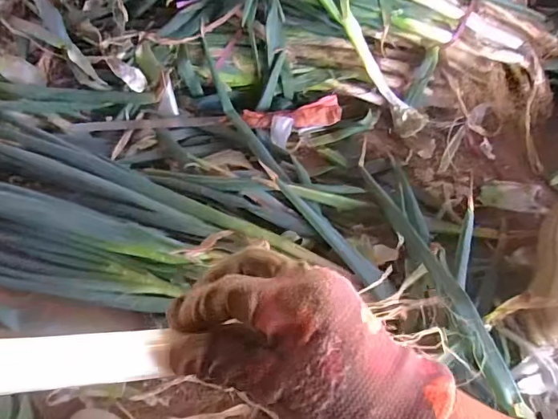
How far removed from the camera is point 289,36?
0.94 m

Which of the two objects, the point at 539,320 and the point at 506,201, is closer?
the point at 539,320

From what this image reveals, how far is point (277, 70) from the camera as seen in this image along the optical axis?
901mm

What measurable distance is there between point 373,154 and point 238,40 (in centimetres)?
36.0

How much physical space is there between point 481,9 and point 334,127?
350 millimetres

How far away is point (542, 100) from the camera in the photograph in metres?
0.87

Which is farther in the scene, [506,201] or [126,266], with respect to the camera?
[506,201]

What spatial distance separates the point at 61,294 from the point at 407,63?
77.3 cm

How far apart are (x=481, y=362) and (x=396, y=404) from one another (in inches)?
17.98

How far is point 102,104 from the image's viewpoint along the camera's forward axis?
0.94 metres

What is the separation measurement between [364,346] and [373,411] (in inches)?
1.08

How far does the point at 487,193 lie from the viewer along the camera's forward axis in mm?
853

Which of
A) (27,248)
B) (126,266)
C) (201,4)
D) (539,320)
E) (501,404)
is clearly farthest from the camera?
(201,4)

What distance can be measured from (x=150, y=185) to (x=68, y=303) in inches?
9.63

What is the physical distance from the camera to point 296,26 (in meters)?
0.94

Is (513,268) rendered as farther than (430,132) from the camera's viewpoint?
No

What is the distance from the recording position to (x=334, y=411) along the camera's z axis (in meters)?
0.20

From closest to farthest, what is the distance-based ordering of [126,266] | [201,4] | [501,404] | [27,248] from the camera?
[501,404] < [126,266] < [27,248] < [201,4]

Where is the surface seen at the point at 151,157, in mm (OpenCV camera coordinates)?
(-259, -105, 915)

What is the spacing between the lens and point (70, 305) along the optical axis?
0.77m

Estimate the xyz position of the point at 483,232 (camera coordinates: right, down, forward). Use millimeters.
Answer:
(365, 41, 803)

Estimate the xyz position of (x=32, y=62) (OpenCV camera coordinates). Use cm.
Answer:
(-55.3, -33.0, 100.8)

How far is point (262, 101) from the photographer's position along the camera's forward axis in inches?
37.07
